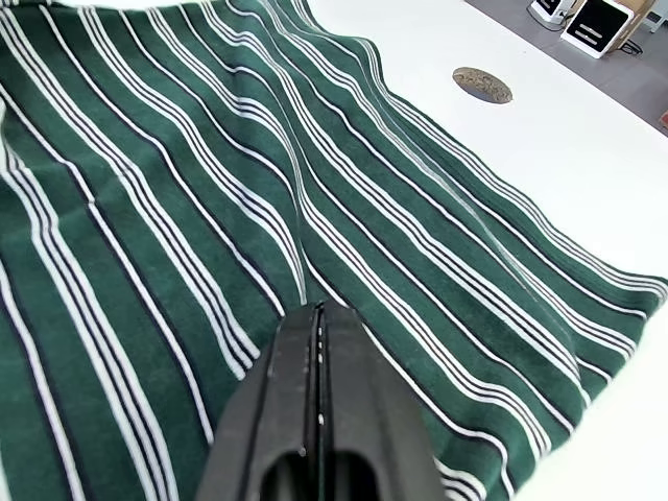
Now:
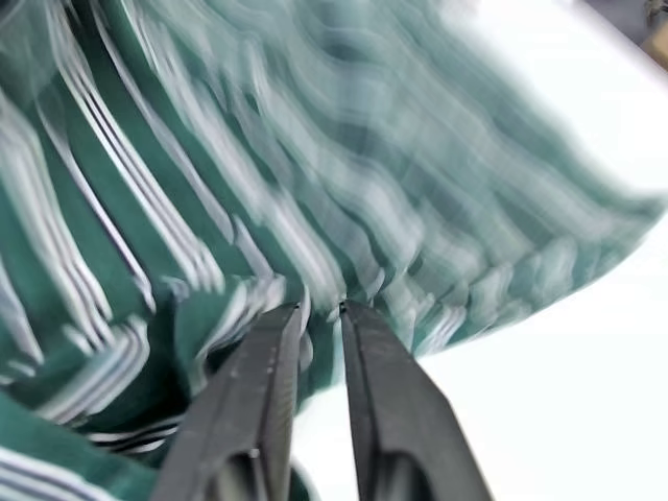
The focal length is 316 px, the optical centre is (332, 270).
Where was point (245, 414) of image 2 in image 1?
on the gripper
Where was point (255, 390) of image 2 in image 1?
on the gripper
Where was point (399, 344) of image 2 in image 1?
on the gripper
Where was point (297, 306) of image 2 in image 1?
on the gripper
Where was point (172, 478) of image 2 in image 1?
on the gripper
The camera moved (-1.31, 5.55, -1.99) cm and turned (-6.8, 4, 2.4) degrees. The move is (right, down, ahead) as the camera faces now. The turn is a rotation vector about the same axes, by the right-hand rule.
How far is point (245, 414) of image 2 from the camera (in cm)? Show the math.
Match in image 1: it moves with the camera, so can't triangulate
Estimated depth ≈ 5.9 cm
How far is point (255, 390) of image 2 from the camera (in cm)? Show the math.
Match in image 1: it moves with the camera, so can't triangulate
Estimated depth ≈ 6.2 cm
